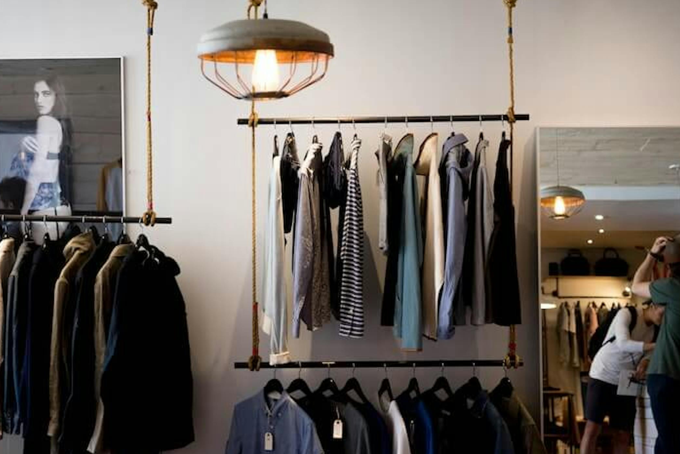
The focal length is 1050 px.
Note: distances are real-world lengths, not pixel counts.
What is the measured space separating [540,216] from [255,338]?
1.31 m

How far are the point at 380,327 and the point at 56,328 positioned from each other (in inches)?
53.3

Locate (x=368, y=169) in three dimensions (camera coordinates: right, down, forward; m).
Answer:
(0.12, -0.25, 4.57)

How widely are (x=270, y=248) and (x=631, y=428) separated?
1.72 meters

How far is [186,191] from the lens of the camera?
4666mm

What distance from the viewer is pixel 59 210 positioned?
4667 millimetres

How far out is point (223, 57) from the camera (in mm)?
3074

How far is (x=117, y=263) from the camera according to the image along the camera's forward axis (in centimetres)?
425

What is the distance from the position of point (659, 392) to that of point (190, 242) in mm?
2128

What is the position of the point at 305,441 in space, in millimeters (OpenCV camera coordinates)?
(-136, 849, 4184)

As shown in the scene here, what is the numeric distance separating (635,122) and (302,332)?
1731 mm

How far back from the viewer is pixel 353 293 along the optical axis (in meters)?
4.22

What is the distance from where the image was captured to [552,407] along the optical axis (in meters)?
4.43

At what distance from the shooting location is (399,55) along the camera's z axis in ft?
15.1

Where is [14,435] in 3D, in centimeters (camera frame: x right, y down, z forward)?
(-140, 90, 463)

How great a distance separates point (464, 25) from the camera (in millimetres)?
4594

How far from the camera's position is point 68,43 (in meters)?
4.71

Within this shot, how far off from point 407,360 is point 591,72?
4.92 feet
